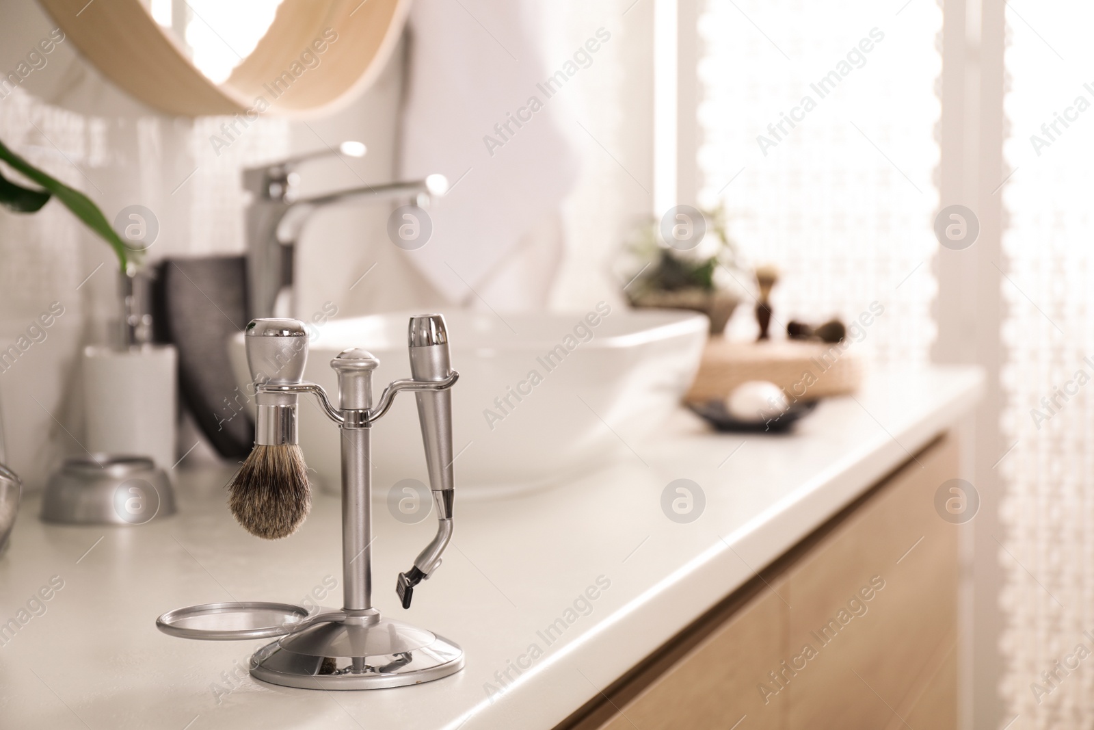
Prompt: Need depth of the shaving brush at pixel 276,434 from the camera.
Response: 77.1 cm

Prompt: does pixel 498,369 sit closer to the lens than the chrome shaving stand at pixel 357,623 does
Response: No

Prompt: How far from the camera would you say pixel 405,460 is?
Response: 114.5 cm

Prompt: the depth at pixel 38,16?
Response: 119.1 cm

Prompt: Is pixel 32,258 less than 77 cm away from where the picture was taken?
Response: No

